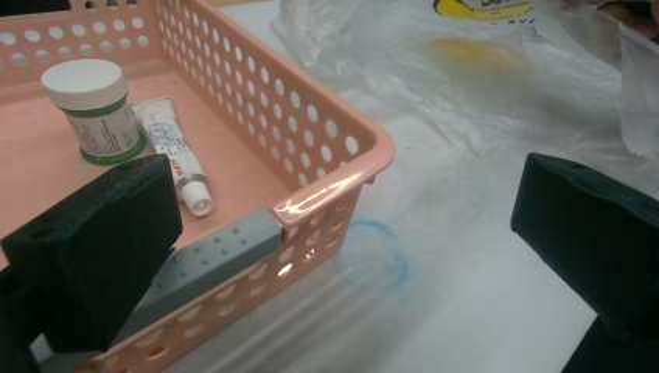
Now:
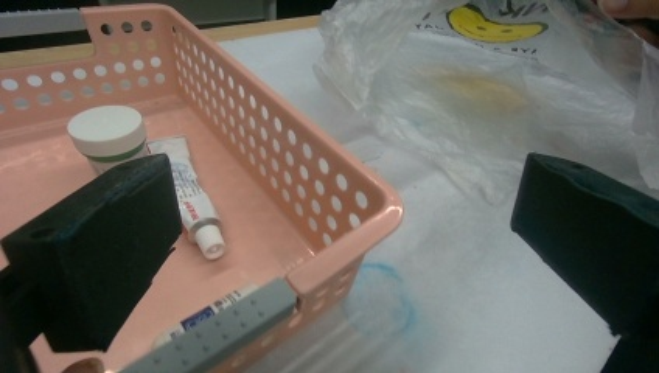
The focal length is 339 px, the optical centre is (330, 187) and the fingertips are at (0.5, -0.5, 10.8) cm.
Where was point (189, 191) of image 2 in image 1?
[174, 149]
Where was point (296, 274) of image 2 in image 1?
[280, 205]
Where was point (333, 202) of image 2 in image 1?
[323, 152]
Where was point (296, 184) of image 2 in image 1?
[284, 138]
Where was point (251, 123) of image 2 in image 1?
[237, 79]
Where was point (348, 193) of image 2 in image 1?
[338, 139]
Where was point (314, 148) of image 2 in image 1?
[303, 96]
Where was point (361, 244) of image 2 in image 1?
[351, 180]
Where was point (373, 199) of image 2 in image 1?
[363, 142]
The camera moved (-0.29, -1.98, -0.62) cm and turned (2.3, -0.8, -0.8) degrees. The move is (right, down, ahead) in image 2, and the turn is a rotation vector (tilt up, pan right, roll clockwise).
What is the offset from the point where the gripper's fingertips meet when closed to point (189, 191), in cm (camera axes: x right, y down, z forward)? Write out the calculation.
In image 1: (174, 149)
Lens distortion: small
Corrected for the turn = (174, 149) rotated by (-2.3, 0.8, 0.8) degrees = (181, 161)
Disparity in y = 161 - 191 = -30 px
Pixels from centre = 161 - 187 = -26 px
Depth = (focal length · move down - pixels from centre · move ahead) / disparity = (339 · (-1.98) - (-26) · (-0.62)) / (-30) = (-671.22 - 16.12) / (-30) = -687.34 / (-30) = 22.9 cm
Right of the camera = (x - centre x) · depth / focal length = (189 - 330) · 22.9 / 339 = -9.5 cm
Down from the camera = (y - centre y) · depth / focal length = (191 - 187) · 22.9 / 339 = 0.3 cm
Offset = (right, down, depth) - fingertips = (-9.5, 0.3, 22.9) - (0.5, -0.5, 10.8) = (-10.0, 0.8, 12.1) cm
If I closed now, would that point be between the fingertips? no
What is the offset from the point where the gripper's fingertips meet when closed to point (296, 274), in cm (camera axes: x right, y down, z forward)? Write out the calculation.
In image 1: (280, 205)
Lens distortion: small
Corrected for the turn = (280, 205) rotated by (-2.3, 0.8, 0.8) degrees = (284, 218)
Disparity in y = 218 - 274 = -56 px
Pixels from centre = 218 - 187 = 31 px
Depth = (focal length · move down - pixels from centre · move ahead) / disparity = (339 · (-1.98) - 31 · (-0.62)) / (-56) = (-671.22 - (-19.22)) / (-56) = -652 / (-56) = 11.6 cm
Right of the camera = (x - centre x) · depth / focal length = (296 - 330) · 11.6 / 339 = -1.2 cm
Down from the camera = (y - centre y) · depth / focal length = (274 - 187) · 11.6 / 339 = 3.0 cm
Offset = (right, down, depth) - fingertips = (-1.2, 3.0, 11.6) - (0.5, -0.5, 10.8) = (-1.7, 3.5, 0.8) cm
If I closed now, would that point be between the fingertips? no
